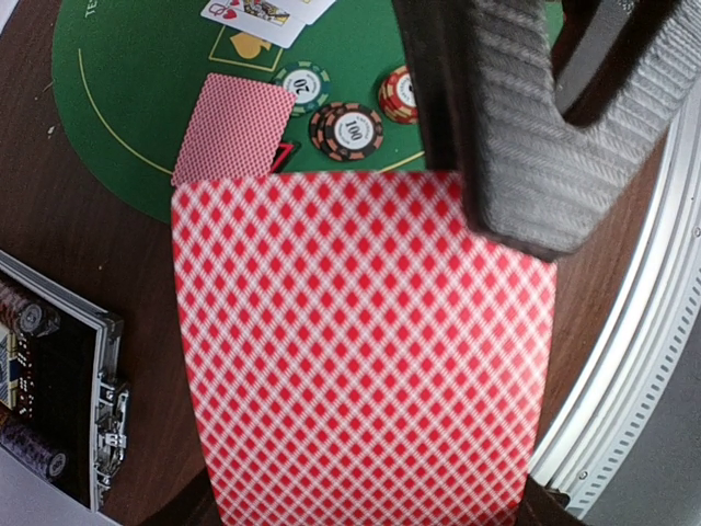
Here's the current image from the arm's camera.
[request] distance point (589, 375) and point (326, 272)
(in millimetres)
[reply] 323 millimetres
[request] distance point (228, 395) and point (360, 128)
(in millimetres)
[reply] 217 millimetres
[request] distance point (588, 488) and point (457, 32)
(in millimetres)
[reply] 432 millimetres
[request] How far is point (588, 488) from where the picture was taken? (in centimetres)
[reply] 29.5 centimetres
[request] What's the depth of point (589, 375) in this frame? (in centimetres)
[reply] 28.1 centimetres
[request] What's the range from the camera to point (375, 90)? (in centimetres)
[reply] 24.6 centimetres
